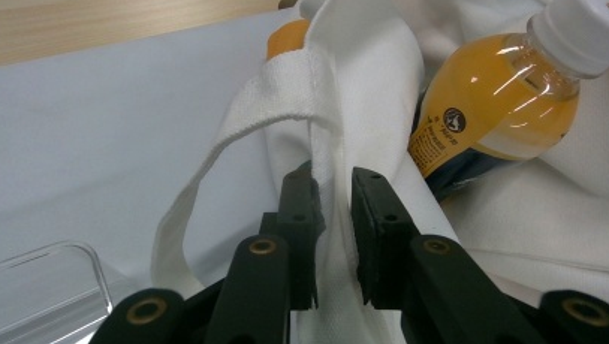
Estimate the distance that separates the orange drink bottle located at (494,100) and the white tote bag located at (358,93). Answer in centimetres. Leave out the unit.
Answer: 5.5
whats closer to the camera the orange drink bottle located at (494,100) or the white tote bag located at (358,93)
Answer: orange drink bottle
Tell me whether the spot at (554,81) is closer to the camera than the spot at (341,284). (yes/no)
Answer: no
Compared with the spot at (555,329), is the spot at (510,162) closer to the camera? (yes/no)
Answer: no
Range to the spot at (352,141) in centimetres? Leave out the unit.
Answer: 14.0
